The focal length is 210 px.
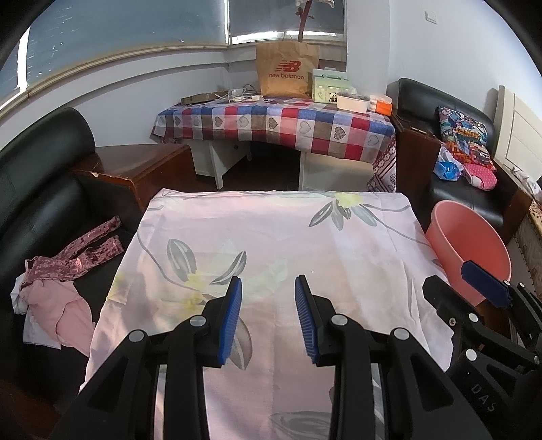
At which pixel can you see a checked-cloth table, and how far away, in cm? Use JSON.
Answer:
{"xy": [271, 122], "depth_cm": 85.4}

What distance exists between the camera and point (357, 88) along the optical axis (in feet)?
3.370

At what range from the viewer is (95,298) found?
331 mm

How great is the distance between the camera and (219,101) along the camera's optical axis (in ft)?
3.363

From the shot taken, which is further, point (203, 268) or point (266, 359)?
point (203, 268)

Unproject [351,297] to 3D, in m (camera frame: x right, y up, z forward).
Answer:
(0.102, -0.083, 0.235)

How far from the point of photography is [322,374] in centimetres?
17.1

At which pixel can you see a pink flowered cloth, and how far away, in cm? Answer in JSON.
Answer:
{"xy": [271, 230], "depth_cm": 32.0}

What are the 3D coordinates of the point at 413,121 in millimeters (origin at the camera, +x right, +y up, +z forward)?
(806, 609, 849)

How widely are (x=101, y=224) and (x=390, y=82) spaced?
172.6 centimetres

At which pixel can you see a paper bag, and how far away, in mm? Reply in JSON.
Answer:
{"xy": [288, 69], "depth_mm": 942}

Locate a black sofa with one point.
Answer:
[40, 189]

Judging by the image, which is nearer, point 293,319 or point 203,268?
point 293,319

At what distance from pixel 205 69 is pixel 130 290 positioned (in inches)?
66.56

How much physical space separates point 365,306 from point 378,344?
7.09 inches

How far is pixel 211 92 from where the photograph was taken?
1.397 meters

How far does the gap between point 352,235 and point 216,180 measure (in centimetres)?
109.8

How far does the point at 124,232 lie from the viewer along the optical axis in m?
0.487

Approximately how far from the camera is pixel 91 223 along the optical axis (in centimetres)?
53.6

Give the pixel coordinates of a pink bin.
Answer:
(468,250)

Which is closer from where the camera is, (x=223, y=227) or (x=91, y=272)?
(x=223, y=227)

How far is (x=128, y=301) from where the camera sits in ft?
0.725
